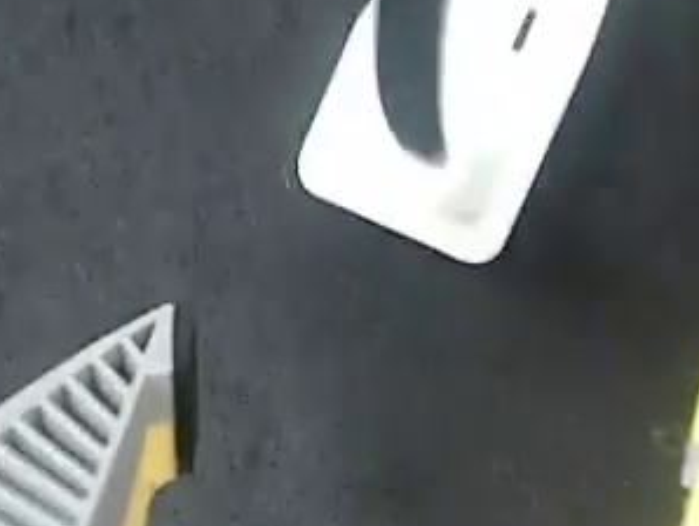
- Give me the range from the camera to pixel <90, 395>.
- 109 millimeters
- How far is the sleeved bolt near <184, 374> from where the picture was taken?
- I can't see the sleeved bolt here.
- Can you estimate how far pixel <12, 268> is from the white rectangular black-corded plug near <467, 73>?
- 77 millimeters
